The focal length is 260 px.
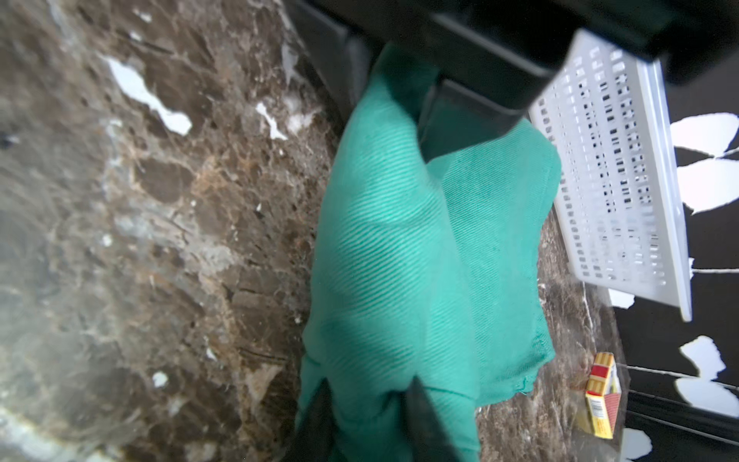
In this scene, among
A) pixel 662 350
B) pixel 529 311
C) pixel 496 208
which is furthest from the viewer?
pixel 662 350

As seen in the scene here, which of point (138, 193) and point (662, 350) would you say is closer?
point (138, 193)

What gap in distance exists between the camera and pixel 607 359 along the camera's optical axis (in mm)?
379

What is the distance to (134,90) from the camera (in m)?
0.093

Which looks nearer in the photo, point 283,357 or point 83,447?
point 83,447

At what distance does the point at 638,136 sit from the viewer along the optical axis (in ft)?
0.778

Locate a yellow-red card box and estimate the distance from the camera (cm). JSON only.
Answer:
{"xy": [601, 395], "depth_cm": 34.4}

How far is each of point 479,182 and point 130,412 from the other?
6.54 inches

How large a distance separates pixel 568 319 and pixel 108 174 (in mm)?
444

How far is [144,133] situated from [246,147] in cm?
3.5

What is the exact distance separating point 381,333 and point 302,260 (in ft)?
0.207

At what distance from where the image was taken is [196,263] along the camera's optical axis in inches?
3.90

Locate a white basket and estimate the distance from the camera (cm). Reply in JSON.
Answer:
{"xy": [607, 179], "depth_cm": 26.9}

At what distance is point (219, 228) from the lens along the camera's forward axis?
105 millimetres

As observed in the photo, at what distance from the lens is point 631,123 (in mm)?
237

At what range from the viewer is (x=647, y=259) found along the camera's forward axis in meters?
0.274

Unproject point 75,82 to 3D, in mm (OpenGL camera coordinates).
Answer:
(-94, 46, -84)

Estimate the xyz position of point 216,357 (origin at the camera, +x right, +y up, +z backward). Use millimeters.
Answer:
(-58, -44, -100)

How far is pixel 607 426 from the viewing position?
0.351m
